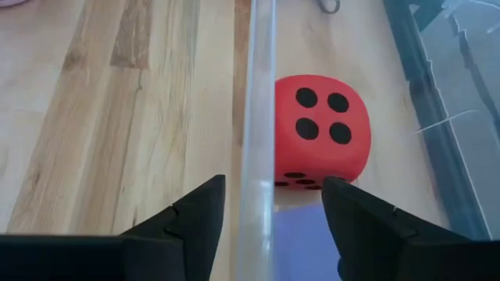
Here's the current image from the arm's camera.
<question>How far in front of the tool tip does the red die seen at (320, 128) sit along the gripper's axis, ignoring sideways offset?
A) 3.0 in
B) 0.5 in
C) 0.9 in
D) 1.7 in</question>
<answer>A) 3.0 in</answer>
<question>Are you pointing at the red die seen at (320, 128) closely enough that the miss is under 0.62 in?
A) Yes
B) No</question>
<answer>B) No</answer>
